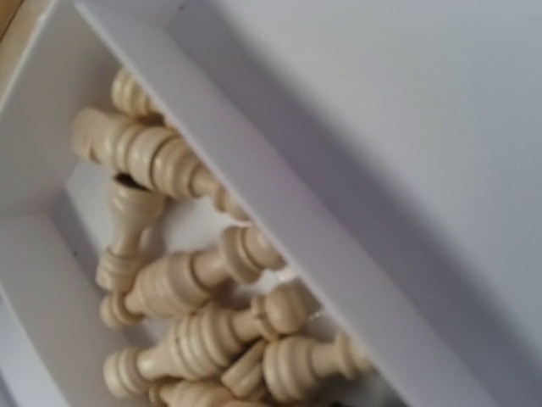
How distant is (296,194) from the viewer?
9.4cm

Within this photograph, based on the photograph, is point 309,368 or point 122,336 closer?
point 309,368

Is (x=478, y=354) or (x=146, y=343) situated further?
(x=146, y=343)

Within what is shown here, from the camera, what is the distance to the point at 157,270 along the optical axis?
4.30 inches

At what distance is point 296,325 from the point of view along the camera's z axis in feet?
0.313

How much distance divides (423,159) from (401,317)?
0.109ft

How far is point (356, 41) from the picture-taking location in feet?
0.306

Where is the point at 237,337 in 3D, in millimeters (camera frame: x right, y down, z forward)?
(-7, 31, 99)

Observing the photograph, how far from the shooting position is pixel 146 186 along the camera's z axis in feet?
0.364

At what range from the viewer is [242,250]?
0.098 metres

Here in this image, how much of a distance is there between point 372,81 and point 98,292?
106mm

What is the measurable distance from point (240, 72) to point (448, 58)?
0.050 m

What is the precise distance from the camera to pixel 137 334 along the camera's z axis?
12.8 centimetres

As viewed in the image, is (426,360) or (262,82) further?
(262,82)

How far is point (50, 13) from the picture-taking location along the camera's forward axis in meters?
0.091

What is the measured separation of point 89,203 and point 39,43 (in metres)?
0.055

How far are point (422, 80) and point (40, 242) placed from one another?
128 mm

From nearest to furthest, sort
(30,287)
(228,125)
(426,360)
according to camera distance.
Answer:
(426,360) < (228,125) < (30,287)

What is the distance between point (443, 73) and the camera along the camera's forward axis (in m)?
0.085

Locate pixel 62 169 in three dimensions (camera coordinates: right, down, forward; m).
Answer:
(-0.068, -0.011, 0.135)

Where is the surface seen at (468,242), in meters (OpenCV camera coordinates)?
(0.042, 0.008, 0.085)

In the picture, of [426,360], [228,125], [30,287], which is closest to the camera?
[426,360]
